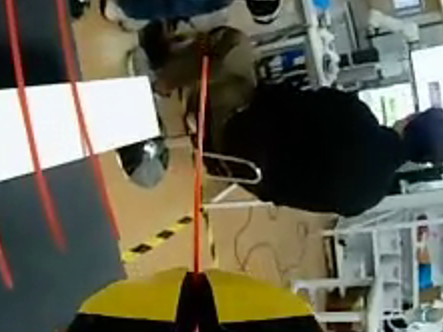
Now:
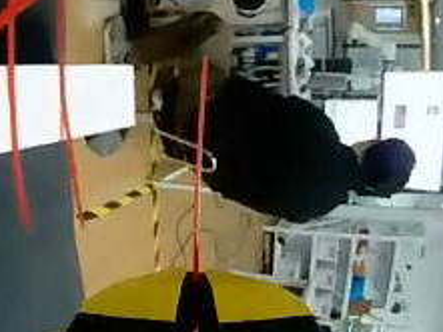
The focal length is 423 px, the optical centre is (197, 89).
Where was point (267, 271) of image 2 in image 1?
[332, 274]
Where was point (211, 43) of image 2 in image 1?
[233, 55]
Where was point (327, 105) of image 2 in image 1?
[361, 94]
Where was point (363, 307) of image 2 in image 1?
[434, 293]
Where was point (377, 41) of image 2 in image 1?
[399, 24]
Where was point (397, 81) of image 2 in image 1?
[425, 58]
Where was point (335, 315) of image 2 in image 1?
[407, 305]
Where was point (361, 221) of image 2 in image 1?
[417, 207]
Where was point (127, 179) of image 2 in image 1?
[176, 206]
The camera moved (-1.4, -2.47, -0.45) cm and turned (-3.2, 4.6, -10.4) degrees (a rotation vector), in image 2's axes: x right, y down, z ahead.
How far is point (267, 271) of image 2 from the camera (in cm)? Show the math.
Same point in image 1: (332, 274)
Lens distortion: too large to triangulate
Depth ≈ 441.7 cm
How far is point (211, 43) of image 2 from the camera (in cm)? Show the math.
Same point in image 1: (233, 55)
Lens distortion: small
With the camera's turn undone = (233, 55) rotated by (3.2, -4.6, 10.4) degrees = (207, 35)
Shift in y = 35 - 43 = -8 px, too small to triangulate
Depth ≈ 154.1 cm
